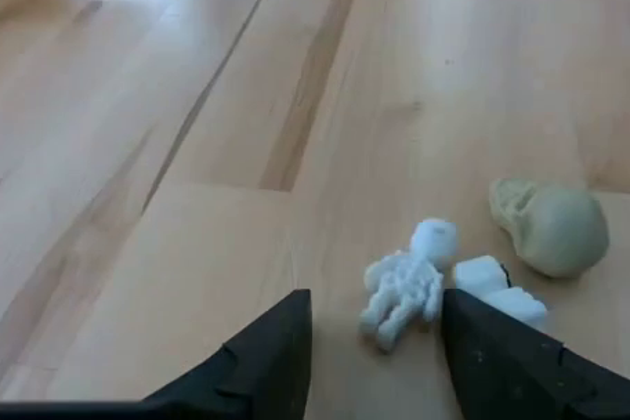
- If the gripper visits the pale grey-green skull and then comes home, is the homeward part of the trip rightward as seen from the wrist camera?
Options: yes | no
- no
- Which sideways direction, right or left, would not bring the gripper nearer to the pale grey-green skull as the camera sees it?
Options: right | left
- left
